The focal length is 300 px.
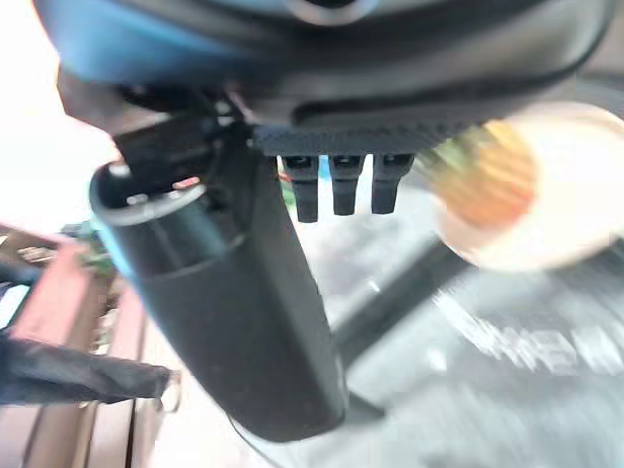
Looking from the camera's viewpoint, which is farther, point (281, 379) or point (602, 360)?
point (602, 360)

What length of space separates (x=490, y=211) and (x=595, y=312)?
0.132m

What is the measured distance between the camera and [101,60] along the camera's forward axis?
0.047m

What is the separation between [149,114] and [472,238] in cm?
35.4

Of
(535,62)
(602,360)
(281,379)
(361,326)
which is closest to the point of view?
(535,62)

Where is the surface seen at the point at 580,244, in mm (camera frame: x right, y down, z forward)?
(233, 9, 262)

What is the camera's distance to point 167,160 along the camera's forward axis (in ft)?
0.201

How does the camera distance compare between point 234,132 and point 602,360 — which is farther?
point 602,360

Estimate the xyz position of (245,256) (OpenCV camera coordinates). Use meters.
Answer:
(-0.015, 0.005, 0.067)

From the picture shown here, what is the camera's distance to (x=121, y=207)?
0.208 feet

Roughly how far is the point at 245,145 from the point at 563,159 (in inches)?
14.35

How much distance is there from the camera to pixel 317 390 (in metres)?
0.093

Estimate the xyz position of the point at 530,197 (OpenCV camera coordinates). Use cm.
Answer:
(22.7, -3.8, 31.6)

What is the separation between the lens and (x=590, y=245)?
0.842 feet

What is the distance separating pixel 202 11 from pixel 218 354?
0.071 m

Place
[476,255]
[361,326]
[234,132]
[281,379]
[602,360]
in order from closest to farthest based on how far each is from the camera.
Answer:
[234,132] < [281,379] < [602,360] < [476,255] < [361,326]

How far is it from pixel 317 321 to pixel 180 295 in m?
0.041

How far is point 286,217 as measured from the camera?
0.082 meters

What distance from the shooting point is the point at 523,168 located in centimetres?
32.5

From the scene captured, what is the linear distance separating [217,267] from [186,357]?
31mm

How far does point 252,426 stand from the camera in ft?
0.314

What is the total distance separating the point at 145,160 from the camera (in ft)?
0.200

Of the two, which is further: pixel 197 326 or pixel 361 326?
pixel 361 326
